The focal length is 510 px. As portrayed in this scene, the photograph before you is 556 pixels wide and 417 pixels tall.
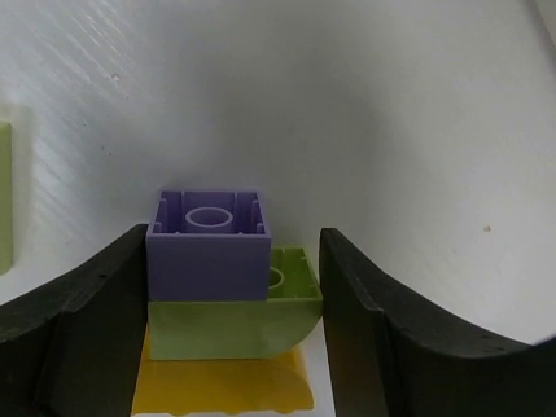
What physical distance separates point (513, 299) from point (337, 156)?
3.41 inches

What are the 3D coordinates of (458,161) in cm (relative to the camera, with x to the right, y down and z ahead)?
(5.7, -1.5, 16.2)

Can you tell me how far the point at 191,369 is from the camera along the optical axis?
0.146m

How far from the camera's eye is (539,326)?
0.192 meters

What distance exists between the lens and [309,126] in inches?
5.97

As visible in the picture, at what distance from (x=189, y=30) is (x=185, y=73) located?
0.012 meters

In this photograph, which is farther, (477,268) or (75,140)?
(477,268)

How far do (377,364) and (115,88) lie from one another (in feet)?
0.338

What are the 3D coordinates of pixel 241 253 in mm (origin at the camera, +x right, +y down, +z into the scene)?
(-9, 11, 127)

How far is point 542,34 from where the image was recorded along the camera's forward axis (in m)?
0.149

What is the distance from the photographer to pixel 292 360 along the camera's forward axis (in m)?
0.153

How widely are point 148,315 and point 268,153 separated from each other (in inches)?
2.27

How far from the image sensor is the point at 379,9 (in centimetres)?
14.0

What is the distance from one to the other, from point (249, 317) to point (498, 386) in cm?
9.5

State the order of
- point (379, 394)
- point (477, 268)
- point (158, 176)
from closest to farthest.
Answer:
1. point (379, 394)
2. point (158, 176)
3. point (477, 268)

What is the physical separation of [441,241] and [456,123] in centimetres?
4.0

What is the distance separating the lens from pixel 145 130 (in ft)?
0.478

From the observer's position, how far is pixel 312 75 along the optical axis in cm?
14.6

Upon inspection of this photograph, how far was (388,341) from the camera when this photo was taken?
77 mm

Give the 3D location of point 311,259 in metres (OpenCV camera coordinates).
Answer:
(0.011, 0.017, 0.170)

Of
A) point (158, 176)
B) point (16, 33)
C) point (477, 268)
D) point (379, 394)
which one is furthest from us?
point (477, 268)

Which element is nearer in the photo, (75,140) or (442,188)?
(75,140)

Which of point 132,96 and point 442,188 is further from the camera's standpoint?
point 442,188
